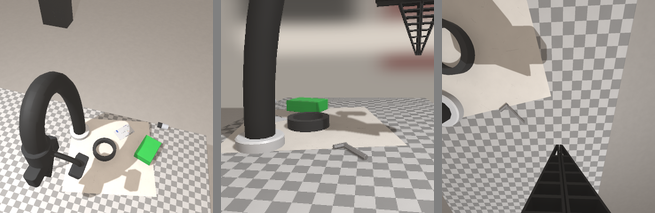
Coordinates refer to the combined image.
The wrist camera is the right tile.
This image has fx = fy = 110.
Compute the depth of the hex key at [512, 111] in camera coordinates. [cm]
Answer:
The camera is 28.6 centimeters from the hex key at [512, 111].
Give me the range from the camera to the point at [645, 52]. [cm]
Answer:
105.1 centimeters.
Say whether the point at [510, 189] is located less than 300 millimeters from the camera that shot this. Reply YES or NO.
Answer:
NO
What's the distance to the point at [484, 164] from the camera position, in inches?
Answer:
About 14.4 inches.
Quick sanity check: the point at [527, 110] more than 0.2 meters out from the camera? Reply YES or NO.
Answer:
YES
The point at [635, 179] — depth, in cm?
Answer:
It's 168.9 centimeters away.
